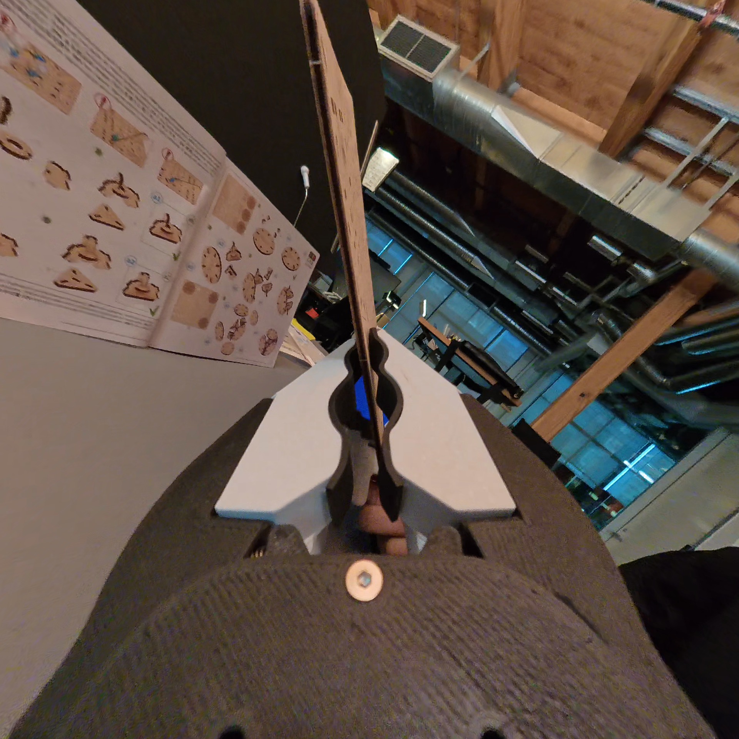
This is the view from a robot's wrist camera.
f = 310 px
From the lens, the open instruction booklet located at (x=160, y=239) is about 23cm away.
Measured in 3D, the distance from the thin wooden laser-cut board located at (x=340, y=168) to the dark panel located at (x=239, y=100) is 27cm.
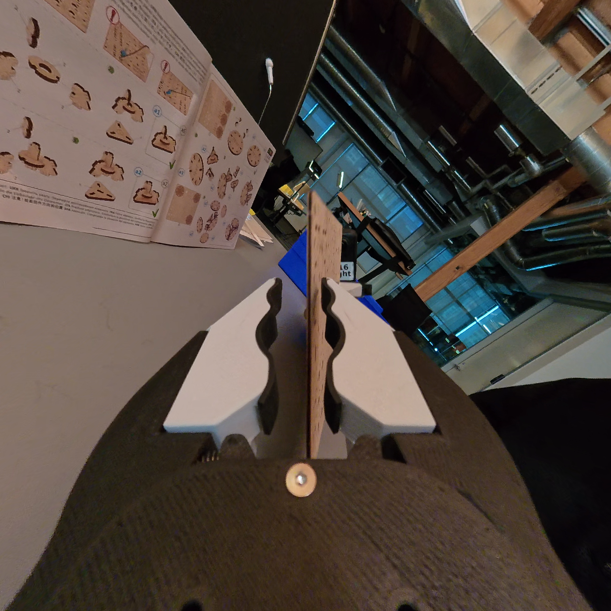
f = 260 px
From the lens, the surface at (x=100, y=236) is about 21cm away.
Measured in 3D, the distance from the blue bin located at (x=294, y=261) to the open instruction booklet located at (x=132, y=132) is 40cm.
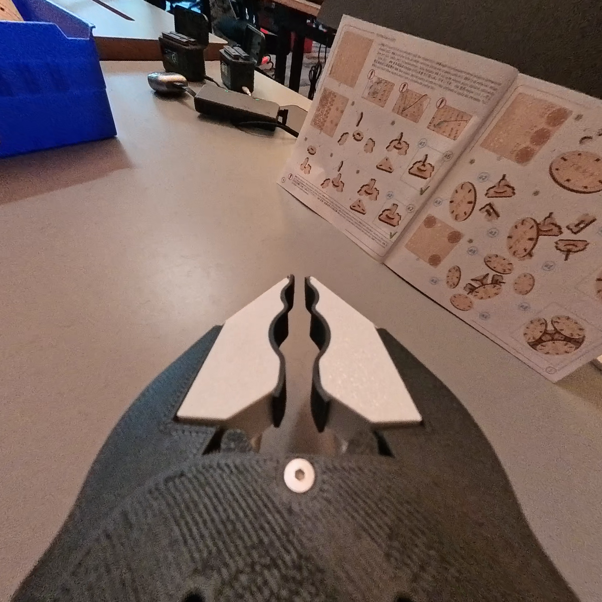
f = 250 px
From the lens, the grey table located at (x=130, y=244) is about 23cm away.
Measured in 3D, the distance from the open instruction booklet located at (x=456, y=182) to the grey table located at (x=130, y=244) is 29cm.
